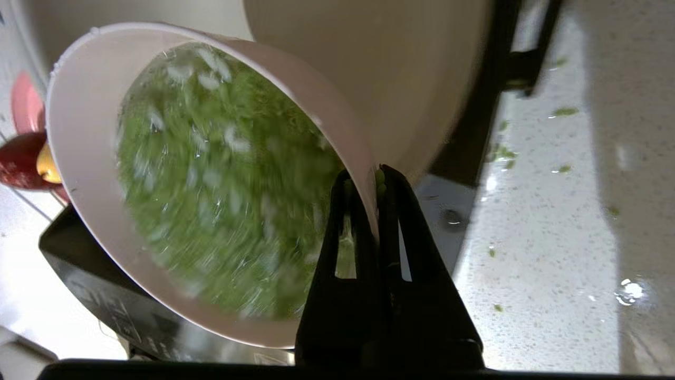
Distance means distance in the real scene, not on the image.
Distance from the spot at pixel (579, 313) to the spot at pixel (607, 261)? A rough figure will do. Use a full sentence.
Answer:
The Euclidean distance from the spot at pixel (607, 261) to the spot at pixel (579, 313) measures 6 cm.
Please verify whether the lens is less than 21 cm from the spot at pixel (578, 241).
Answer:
no
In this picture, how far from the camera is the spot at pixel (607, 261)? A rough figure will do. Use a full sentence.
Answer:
The distance from the camera to the spot at pixel (607, 261) is 30 cm.
